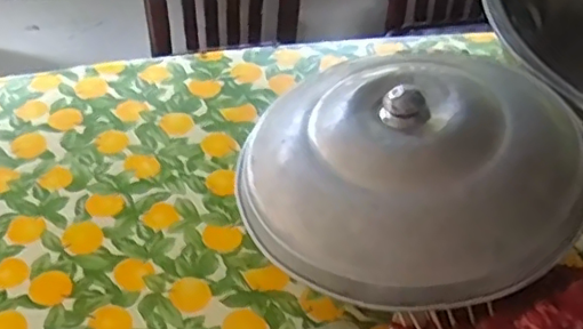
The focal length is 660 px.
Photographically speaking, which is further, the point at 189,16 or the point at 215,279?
the point at 189,16

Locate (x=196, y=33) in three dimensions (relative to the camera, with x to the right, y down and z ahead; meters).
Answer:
(-0.224, -0.306, 1.540)

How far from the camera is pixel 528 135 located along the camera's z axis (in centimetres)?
68.3

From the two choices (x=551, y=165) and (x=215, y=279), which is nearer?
(x=551, y=165)

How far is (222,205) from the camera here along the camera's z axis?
2.745 ft

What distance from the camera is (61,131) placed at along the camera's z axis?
2.980 ft

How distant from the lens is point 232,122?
36.94 inches

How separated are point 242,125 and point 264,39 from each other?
0.712m

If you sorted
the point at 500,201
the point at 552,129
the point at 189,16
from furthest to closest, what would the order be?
the point at 189,16 → the point at 552,129 → the point at 500,201

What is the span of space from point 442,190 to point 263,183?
187 mm

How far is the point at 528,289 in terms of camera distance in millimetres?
683

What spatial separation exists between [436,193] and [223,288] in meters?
0.273

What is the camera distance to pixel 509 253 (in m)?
0.624

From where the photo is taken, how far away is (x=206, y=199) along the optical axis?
842 mm

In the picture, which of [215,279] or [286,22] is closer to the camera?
[215,279]

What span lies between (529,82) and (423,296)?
0.300 meters

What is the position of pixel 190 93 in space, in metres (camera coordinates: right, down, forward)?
(-0.153, -0.108, 0.990)

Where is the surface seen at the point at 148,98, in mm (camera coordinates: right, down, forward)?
(-214, -98, 970)

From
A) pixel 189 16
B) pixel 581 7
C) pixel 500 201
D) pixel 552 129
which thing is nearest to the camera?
pixel 500 201

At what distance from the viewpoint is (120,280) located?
2.436 feet

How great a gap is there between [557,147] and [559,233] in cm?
9.3

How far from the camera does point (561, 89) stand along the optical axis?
796mm

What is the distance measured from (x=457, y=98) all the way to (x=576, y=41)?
0.615m
